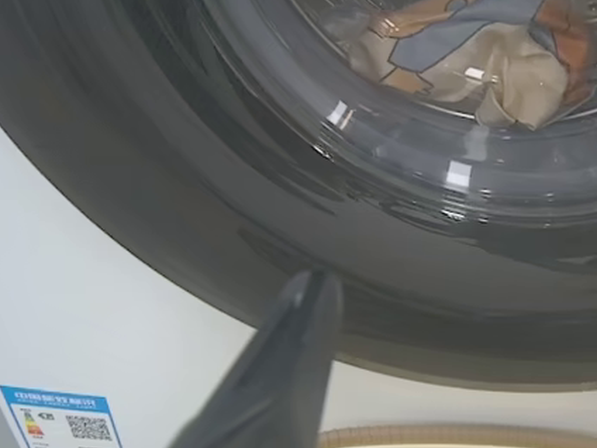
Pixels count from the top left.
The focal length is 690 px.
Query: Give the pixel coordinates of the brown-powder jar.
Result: I can't spot any brown-powder jar.
Query: How far from the camera would you say the spot at pixel <447, 121> is? No need to be exact.
Result: around 14 inches
Query: Find the washing machine and give the pixel.
Result: <13, 259>
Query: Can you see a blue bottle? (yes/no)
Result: no
